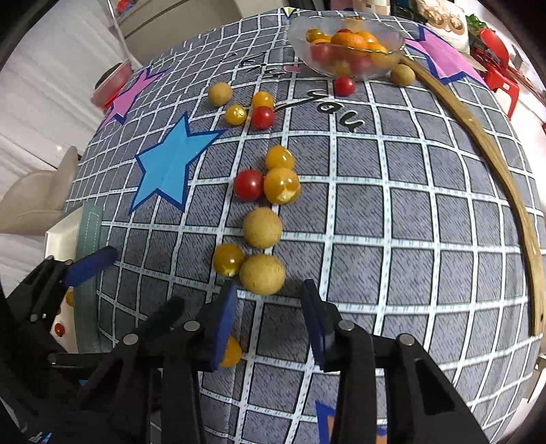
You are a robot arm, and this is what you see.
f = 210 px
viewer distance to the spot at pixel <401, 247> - 116 millimetres.
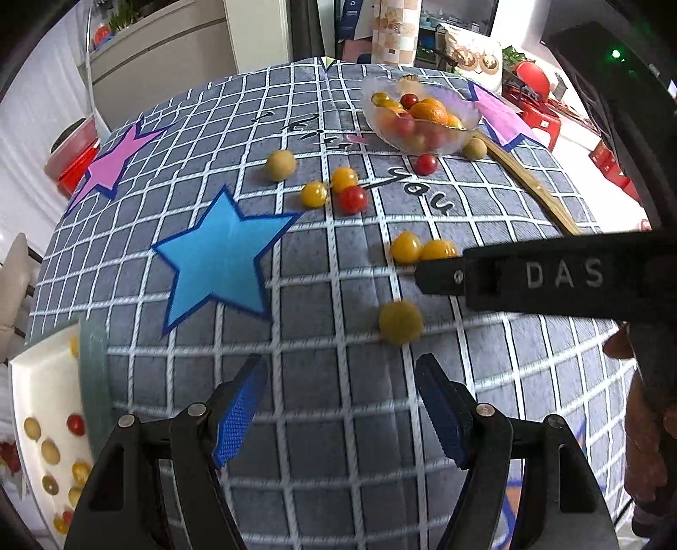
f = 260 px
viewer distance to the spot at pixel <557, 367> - 143 millimetres.
